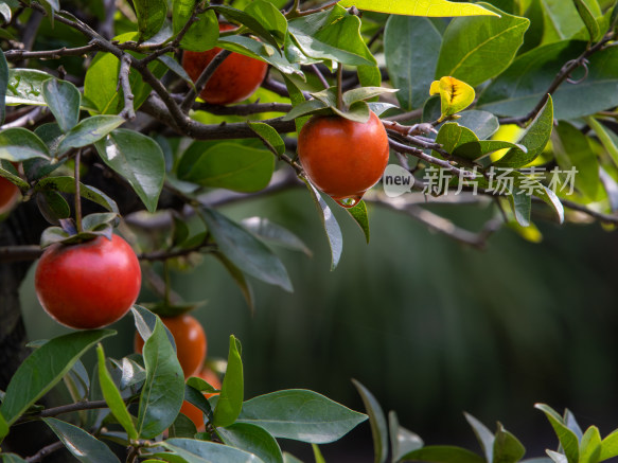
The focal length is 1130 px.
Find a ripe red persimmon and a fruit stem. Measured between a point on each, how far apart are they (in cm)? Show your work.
Ripe red persimmon: at (88, 282), depth ≈ 32.9 cm
Fruit stem: at (77, 191), depth ≈ 32.9 cm
Difference in the image plane ≈ 2.7 cm
Depth difference = 32.9 − 32.9 = 0.0 cm
Total distance = √(difference in the image plane² + depth difference²) = √(2.7² + 0.0²) = 2.7 cm
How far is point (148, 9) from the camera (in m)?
0.352
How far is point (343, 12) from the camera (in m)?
0.337
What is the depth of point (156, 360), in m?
0.328
